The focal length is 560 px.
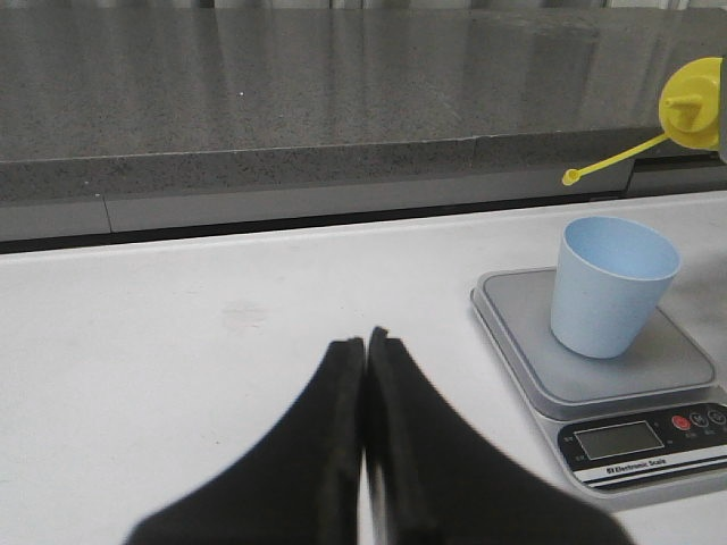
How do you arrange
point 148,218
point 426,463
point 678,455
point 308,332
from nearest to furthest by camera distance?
point 426,463 → point 678,455 → point 308,332 → point 148,218

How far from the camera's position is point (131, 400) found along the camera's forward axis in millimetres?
403

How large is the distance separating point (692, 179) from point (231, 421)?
24.60 inches

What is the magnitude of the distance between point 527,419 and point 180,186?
0.373 metres

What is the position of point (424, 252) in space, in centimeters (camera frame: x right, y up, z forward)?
(6.2, -0.5, 57.1)

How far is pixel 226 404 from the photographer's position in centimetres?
40.2

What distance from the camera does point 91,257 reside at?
544 millimetres

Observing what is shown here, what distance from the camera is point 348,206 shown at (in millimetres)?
610

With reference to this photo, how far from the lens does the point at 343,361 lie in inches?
4.19

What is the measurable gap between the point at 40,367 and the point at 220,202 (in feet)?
0.736

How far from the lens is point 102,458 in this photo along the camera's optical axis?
36.2 centimetres

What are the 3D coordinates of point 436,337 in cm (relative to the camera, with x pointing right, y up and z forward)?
(6.1, -7.6, 46.8)

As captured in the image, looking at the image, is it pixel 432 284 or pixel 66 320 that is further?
pixel 432 284

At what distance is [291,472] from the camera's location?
2.55 inches

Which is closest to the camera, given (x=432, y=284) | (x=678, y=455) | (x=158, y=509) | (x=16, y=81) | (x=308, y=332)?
(x=158, y=509)

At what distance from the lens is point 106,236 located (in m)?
0.568

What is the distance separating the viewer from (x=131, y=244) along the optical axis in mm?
566

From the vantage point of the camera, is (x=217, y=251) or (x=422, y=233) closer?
(x=217, y=251)

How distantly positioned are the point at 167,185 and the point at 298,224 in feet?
0.468

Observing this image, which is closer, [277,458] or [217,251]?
[277,458]

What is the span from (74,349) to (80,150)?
188 millimetres

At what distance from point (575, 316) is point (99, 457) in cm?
33.1

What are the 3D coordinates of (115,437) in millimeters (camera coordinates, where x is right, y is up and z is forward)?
(-167, -127, 376)
